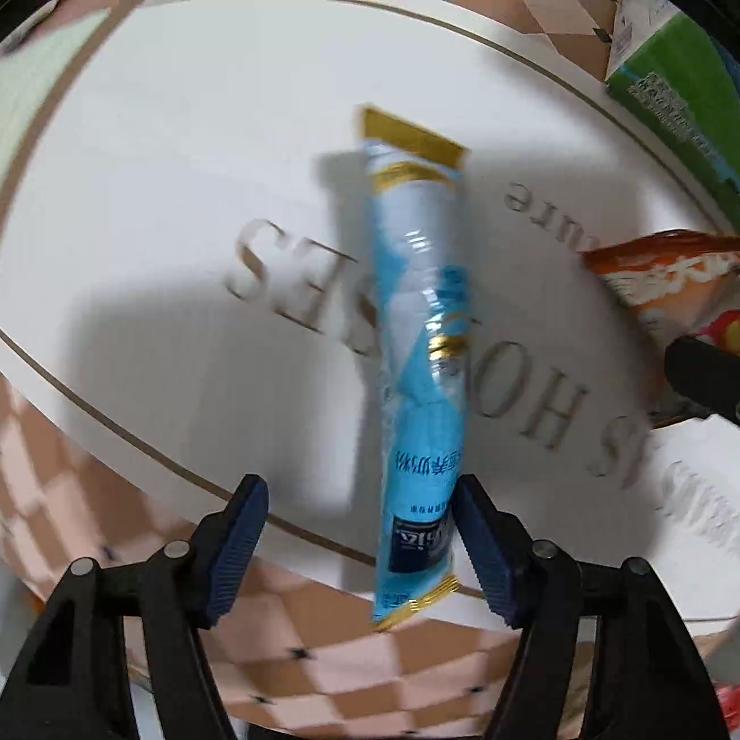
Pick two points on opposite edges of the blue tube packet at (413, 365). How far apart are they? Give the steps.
Actual size ≈ 2.1 cm
Edges: (381, 366), (467, 364)
Apparent size = √((467 - 381)² + (366 - 364)²) = 86 px
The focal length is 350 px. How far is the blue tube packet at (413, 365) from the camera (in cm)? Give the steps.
Depth = focal length · actual size / apparent size = 350 · 2.1 / 86 = 8.5 cm
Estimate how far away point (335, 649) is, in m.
0.134
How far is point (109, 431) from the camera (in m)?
0.119
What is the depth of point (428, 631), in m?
0.130
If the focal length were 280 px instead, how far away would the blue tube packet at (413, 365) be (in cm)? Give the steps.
Depth = focal length · actual size / apparent size = 280 · 2.1 / 86 = 6.8 cm
